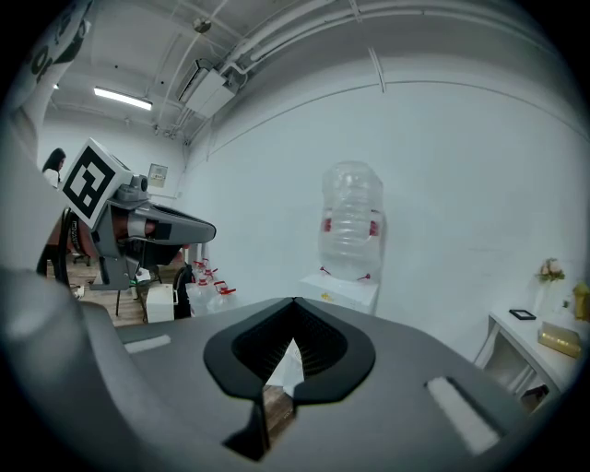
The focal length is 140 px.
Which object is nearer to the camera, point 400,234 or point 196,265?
point 400,234

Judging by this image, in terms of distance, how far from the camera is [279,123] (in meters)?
1.090

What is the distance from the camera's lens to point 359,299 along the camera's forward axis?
0.424 metres

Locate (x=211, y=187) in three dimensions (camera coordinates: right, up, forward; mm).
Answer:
(-1189, 626, 1784)

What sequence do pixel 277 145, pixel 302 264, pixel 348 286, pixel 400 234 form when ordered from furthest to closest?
pixel 277 145 > pixel 302 264 > pixel 400 234 > pixel 348 286

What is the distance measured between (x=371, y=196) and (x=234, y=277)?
4.512ft

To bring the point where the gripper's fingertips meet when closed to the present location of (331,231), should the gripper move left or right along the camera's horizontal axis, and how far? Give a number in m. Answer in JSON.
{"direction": "right", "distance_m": 0.156}

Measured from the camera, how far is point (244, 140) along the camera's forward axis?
139.1cm

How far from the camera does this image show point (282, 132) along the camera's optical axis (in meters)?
1.062

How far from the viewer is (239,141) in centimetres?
145.9

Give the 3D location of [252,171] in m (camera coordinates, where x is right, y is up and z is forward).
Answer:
(-0.406, 0.581, 1.252)

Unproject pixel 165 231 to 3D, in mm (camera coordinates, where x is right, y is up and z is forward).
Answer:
(-138, -1, 118)

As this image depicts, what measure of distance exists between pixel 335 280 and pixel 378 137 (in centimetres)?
82.0

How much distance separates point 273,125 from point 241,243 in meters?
1.173

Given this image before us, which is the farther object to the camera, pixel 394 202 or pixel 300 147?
pixel 300 147

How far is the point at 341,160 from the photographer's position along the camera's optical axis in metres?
0.774

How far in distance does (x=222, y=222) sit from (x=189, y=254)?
1.420 metres

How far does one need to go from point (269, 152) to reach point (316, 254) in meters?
0.962

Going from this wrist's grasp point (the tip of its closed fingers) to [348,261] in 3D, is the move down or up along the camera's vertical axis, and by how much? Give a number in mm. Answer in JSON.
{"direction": "down", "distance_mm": 65}

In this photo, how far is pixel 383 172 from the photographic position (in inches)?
25.10

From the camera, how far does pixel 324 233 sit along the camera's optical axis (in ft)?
1.910

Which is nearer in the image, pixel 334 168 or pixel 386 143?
pixel 334 168

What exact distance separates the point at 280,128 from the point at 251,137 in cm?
43.7

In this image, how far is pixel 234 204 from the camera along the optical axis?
1.383 metres

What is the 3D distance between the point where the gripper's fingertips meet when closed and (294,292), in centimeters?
88.6

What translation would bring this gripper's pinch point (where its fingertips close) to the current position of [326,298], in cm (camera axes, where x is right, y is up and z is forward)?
(12.8, -19.7, 37.5)

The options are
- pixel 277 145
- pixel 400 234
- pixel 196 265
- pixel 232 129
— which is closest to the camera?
pixel 400 234
